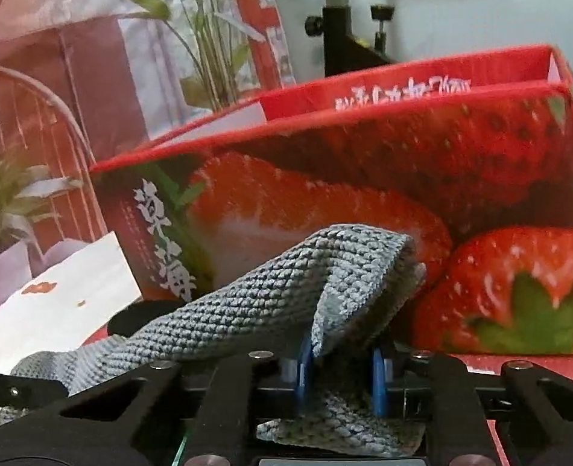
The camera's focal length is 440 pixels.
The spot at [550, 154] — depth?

14.6 cm

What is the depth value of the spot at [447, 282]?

19.7 cm

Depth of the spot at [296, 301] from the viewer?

13.2 cm

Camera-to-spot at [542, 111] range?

14.1 cm

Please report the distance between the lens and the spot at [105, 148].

63.7 cm

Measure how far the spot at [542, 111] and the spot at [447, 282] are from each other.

9.0 cm

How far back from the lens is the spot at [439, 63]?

35.7 cm

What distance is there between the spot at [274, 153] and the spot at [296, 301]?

10.0 cm

